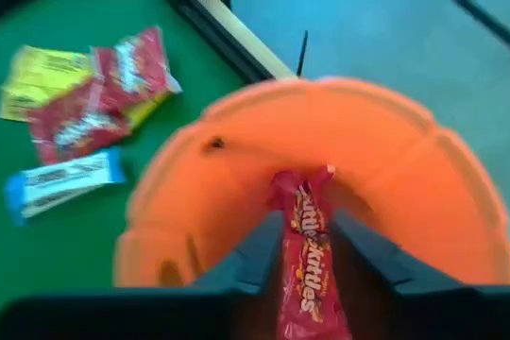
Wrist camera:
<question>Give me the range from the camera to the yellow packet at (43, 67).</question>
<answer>approximately 0.301 meters</answer>
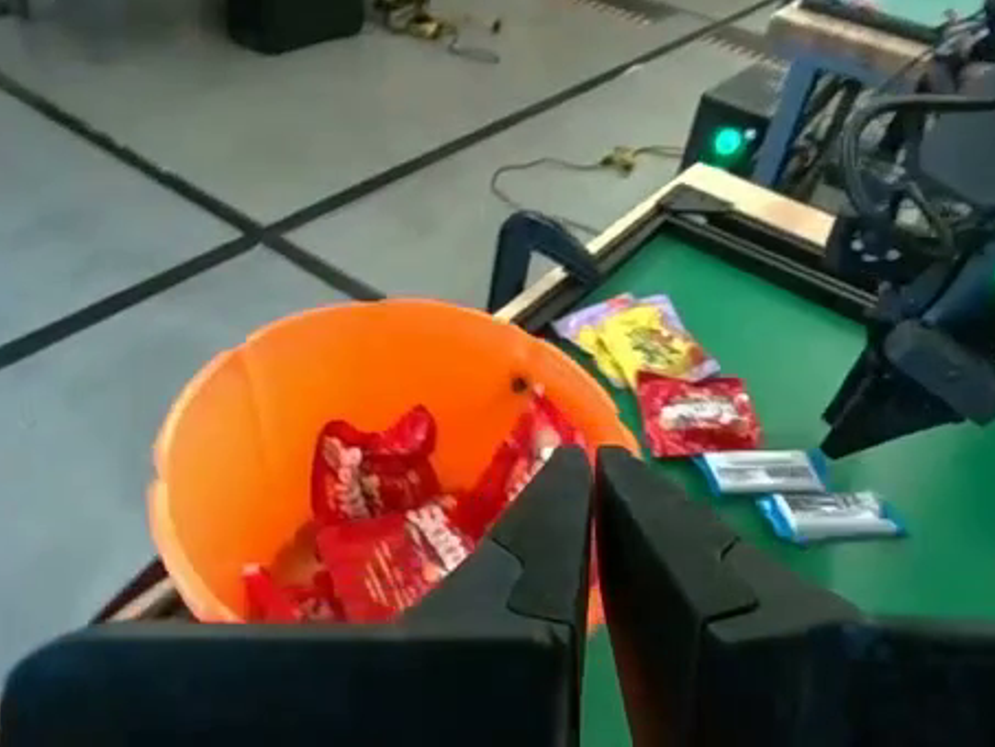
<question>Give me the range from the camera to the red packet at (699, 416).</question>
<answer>approximately 0.476 meters</answer>
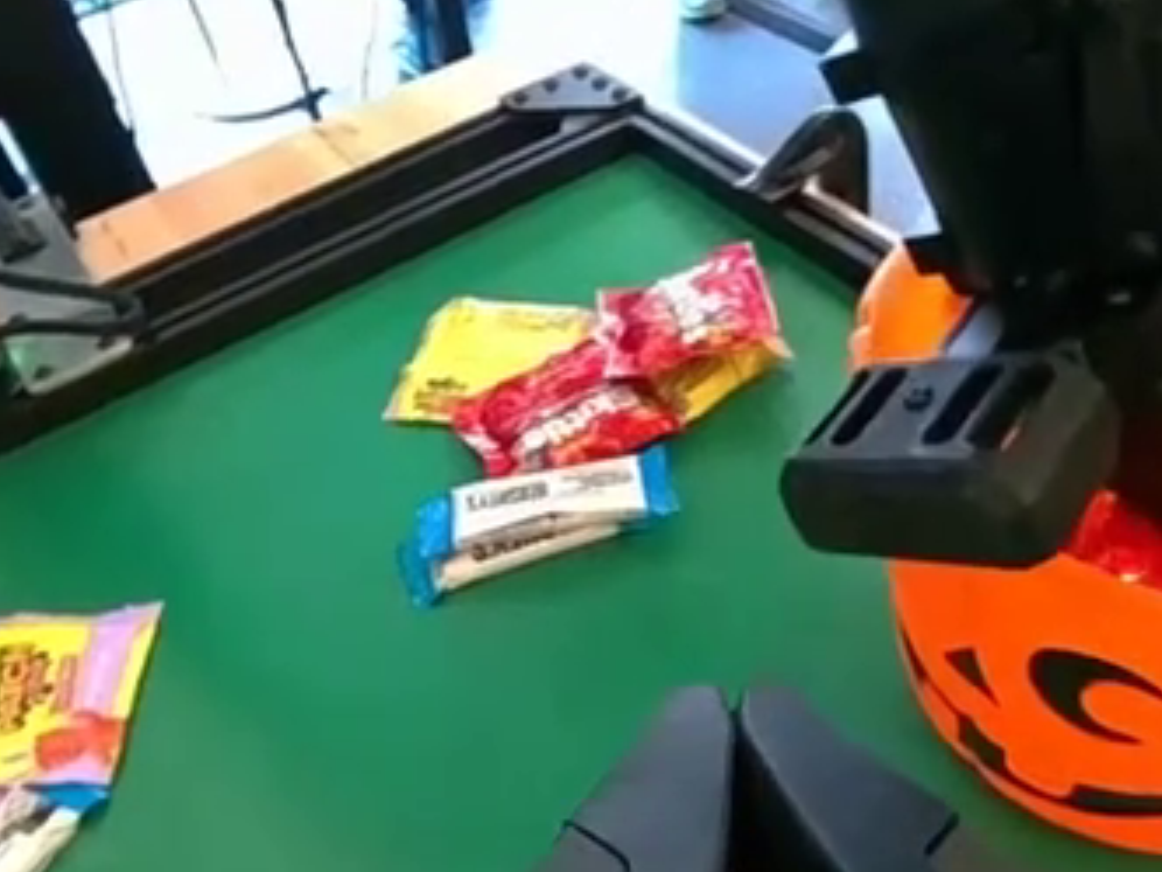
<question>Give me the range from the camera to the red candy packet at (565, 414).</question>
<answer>approximately 0.458 meters</answer>
